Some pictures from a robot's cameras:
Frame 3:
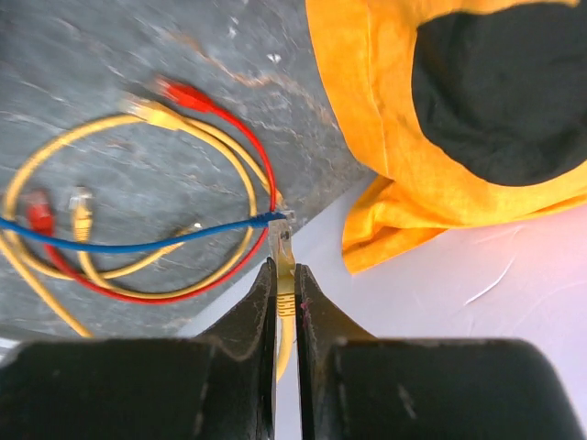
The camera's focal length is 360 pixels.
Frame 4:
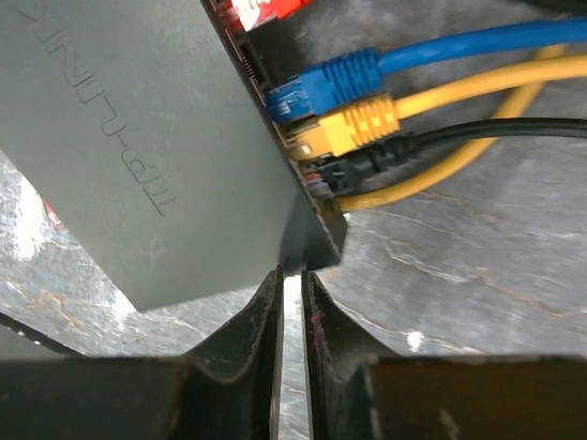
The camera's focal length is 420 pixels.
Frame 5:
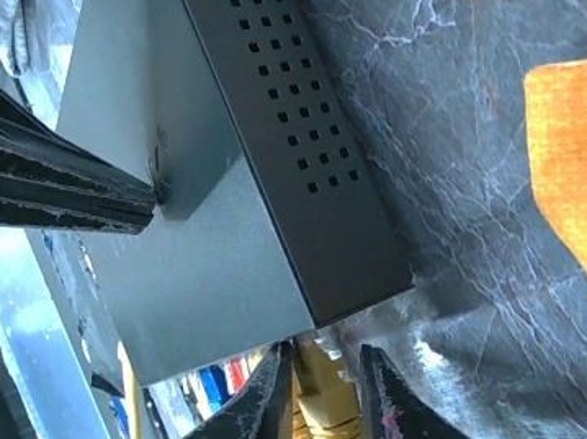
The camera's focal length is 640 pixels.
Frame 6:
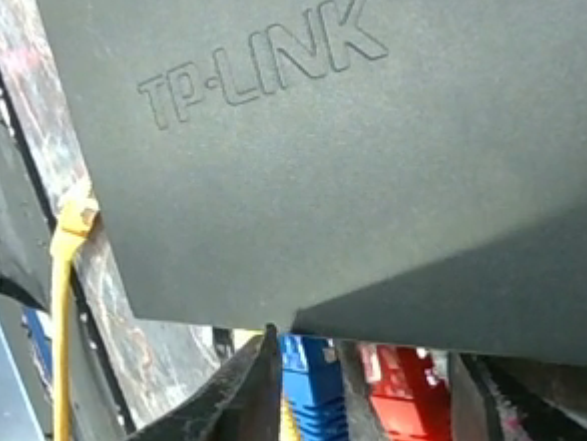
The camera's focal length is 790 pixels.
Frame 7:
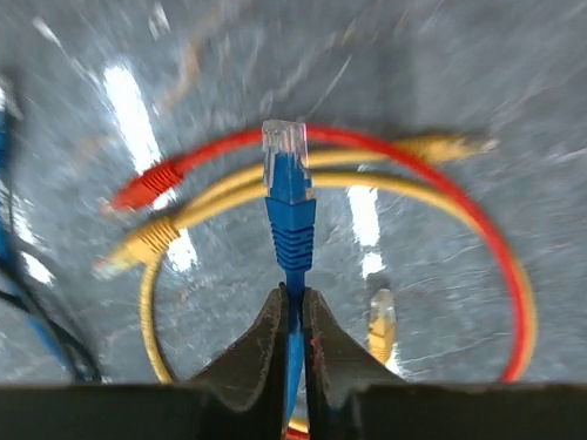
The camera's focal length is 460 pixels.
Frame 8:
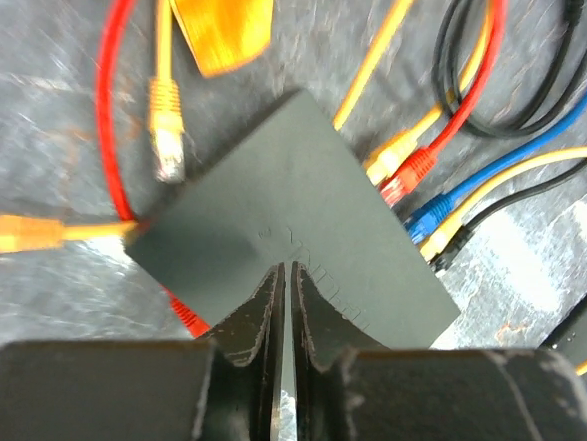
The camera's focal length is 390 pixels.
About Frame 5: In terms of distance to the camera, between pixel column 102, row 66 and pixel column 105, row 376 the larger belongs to pixel column 105, row 376.
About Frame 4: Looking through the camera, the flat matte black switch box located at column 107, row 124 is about 13.6 centimeters away.
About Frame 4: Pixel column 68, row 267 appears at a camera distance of 22.7 centimeters.
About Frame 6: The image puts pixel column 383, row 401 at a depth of 14.7 centimeters.
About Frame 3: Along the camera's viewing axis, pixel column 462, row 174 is 30.8 centimeters out.
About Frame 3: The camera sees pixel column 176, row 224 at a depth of 32.7 centimeters.
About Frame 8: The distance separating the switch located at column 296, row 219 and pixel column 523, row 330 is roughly 21.1 centimeters.
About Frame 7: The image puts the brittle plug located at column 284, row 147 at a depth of 11.1 centimeters.
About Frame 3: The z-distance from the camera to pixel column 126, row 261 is 32.5 centimeters.
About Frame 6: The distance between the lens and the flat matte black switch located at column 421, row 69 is 10.5 centimeters.
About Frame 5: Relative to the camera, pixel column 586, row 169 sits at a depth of 9.3 centimeters.
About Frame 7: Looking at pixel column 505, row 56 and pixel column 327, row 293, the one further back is pixel column 327, row 293.
